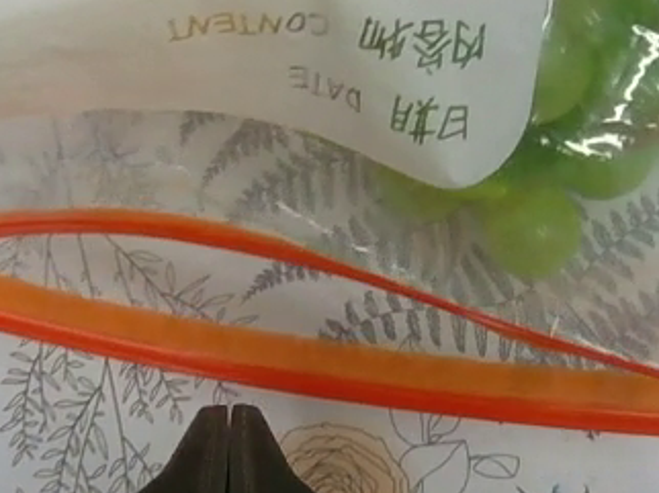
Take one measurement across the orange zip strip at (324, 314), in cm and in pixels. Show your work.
Physical size ≈ 3.3 cm
Edges: (309, 394), (335, 262)
Apparent size = sqrt((335 - 309)^2 + (394 - 262)^2) = 135 px
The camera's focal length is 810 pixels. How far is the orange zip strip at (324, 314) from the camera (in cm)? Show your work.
Depth = focal length * physical size / apparent size = 810 * 3.3 / 135 = 19.8 cm
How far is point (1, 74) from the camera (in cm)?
12.5
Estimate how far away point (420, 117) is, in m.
0.122
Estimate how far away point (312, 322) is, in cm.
19.7
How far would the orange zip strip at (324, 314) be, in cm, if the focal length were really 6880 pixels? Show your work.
Depth = focal length * physical size / apparent size = 6880 * 3.3 / 135 = 168.2 cm
